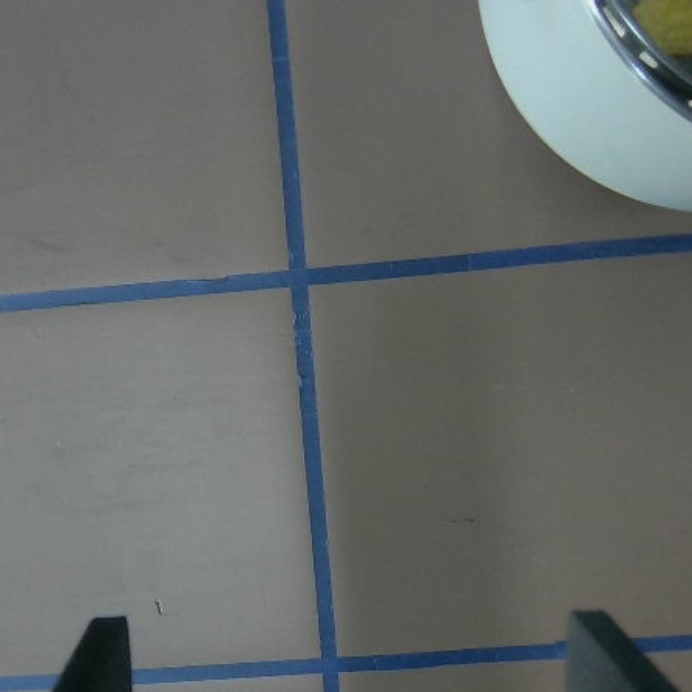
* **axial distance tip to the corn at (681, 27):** 182 mm
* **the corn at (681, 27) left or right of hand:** right
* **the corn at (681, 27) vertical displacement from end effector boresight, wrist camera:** up 196 mm
